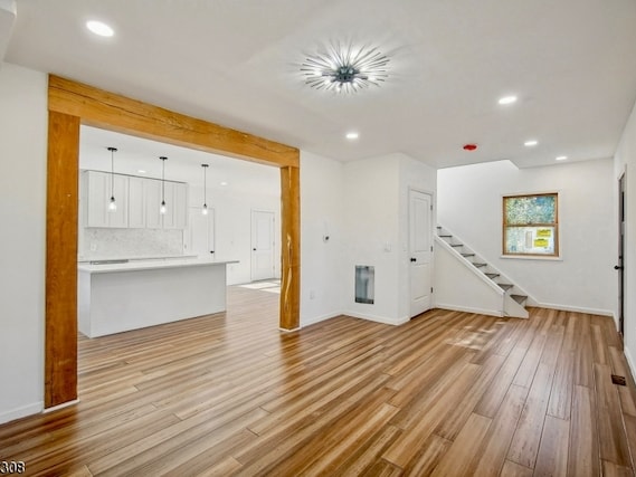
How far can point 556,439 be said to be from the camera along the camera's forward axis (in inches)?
83.6

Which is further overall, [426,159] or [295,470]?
[426,159]

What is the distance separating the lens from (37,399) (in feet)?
8.08

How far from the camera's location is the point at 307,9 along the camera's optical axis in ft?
5.91

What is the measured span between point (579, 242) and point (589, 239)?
0.15 metres

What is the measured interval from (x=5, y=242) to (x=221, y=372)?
198cm

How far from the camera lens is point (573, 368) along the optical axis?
3.28m

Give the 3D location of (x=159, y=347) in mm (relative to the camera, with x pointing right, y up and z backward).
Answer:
(-1861, -1283, -3881)

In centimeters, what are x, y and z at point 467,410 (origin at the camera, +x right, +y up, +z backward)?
(114, -131, -249)

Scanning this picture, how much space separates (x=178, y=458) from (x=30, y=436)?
107cm

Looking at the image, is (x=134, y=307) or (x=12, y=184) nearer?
(x=12, y=184)

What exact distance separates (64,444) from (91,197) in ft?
17.0

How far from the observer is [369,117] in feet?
11.3

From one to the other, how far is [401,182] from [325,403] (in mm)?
3441

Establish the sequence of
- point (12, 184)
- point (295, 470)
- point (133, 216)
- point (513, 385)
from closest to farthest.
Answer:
point (295, 470)
point (12, 184)
point (513, 385)
point (133, 216)

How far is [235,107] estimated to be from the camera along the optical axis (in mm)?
3189

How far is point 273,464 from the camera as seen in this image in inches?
74.9

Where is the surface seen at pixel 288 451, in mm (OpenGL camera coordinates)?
(-177, -1303, -2011)

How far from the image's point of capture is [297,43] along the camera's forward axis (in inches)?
83.4

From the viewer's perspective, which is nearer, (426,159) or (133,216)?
(426,159)

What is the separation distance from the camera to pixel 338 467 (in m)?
1.87

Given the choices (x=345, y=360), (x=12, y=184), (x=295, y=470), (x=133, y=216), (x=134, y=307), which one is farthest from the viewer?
(x=133, y=216)

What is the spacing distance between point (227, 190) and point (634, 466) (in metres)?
8.89
